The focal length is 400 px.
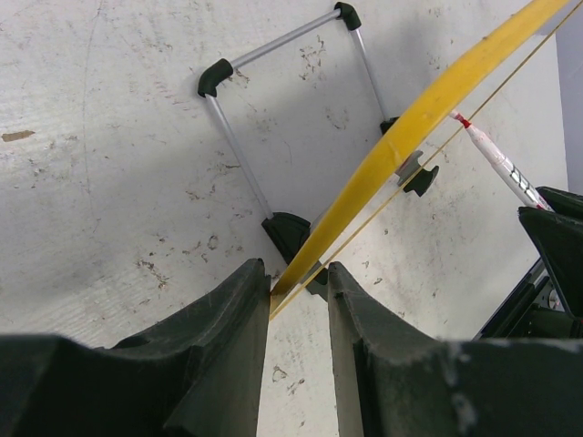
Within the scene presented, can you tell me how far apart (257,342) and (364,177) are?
0.063 meters

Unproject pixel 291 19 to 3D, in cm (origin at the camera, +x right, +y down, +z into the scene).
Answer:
(0.1, -14.0, 27.8)

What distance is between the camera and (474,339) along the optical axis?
1.536ft

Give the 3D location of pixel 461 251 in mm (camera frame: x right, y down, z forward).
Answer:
(193, 38, 438)

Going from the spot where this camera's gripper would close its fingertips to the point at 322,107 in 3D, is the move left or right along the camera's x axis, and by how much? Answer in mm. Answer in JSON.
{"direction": "right", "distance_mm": 22}

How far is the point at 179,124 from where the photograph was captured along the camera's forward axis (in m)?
0.232

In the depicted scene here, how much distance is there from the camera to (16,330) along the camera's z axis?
7.35 inches

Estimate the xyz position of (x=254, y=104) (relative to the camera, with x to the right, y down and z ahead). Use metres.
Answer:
(-0.024, -0.075, 0.262)

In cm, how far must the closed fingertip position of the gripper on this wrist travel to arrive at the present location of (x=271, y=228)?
12.2

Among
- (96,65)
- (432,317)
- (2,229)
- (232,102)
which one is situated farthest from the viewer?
(432,317)

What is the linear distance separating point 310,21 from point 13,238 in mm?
233

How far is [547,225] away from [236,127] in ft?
0.655

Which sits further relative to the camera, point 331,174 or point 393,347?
point 331,174

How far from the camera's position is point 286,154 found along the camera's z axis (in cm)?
28.0

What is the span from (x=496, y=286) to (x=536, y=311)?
10.5 centimetres

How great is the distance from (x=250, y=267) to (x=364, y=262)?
221mm

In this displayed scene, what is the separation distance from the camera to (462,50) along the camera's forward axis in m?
0.420

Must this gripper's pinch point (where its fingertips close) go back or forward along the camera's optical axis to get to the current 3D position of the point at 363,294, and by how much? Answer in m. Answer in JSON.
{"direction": "back", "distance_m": 0.044}

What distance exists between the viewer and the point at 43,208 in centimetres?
19.2

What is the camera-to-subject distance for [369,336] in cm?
7.5

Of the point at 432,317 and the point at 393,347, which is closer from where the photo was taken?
the point at 393,347

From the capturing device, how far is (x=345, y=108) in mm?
315

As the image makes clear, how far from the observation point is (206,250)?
0.804 feet

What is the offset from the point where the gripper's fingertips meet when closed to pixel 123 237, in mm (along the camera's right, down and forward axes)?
(-92, -9, 65)

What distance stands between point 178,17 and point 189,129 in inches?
2.49

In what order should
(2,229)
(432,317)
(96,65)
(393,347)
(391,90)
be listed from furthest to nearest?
1. (432,317)
2. (391,90)
3. (96,65)
4. (2,229)
5. (393,347)
